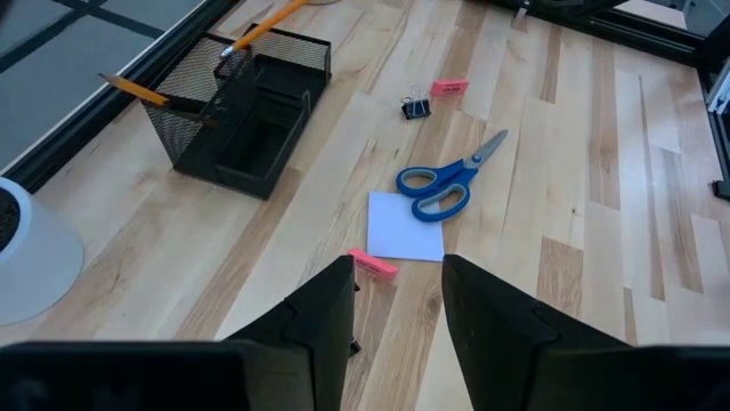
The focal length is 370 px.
1. Suppose the black binder clip at [416, 109] is centered in the frame; which way should the camera turn to center the pencil at [115, 80] instead, right or left?
left
2. Does the right half of the photo contain less or more of the pencil at [115, 80] than the left half?
less
3. If the lens is focused on the blue-handled scissors at [449, 177], should I tell the photographer to turn the focus nearer or farther to sharpen the pencil at [115, 80]?
nearer
